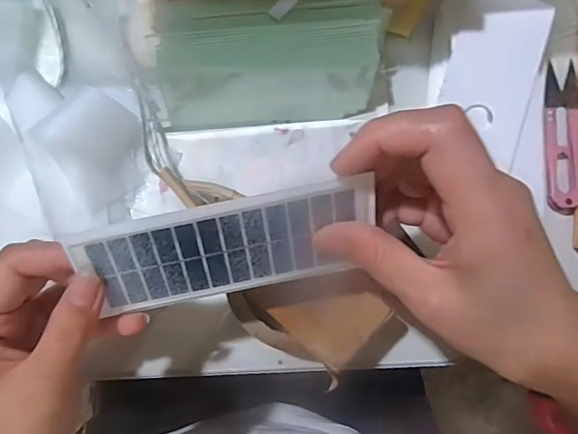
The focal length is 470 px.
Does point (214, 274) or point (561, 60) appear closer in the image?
point (214, 274)

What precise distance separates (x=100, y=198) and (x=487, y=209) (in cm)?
23.4

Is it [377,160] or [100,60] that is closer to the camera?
[377,160]

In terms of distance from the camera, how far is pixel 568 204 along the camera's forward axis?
1.127 feet

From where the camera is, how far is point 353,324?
0.910 ft

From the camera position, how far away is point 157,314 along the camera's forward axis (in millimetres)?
316

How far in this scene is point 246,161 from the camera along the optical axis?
1.078 feet

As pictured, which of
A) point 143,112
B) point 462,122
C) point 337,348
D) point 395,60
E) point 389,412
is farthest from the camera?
point 389,412

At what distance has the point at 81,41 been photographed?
321 mm

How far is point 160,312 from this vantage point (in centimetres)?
31.7

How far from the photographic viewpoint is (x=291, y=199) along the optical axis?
21.4 cm

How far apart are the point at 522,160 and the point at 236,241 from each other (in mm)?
194

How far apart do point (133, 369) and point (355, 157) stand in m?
0.213

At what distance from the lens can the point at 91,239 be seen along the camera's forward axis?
0.203 meters

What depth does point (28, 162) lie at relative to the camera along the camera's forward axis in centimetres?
29.3

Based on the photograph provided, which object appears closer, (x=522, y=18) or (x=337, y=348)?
(x=337, y=348)

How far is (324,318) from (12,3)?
29.4cm

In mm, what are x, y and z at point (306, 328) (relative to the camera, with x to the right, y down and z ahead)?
(9, 66, 275)

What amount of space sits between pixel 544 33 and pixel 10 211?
0.358 metres

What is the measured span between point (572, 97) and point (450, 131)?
0.230 meters

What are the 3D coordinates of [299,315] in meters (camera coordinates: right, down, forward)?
(0.005, 0.058, 0.276)

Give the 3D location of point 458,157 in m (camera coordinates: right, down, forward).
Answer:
(0.060, -0.021, 0.182)

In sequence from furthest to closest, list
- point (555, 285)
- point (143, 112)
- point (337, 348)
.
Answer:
point (143, 112) → point (337, 348) → point (555, 285)
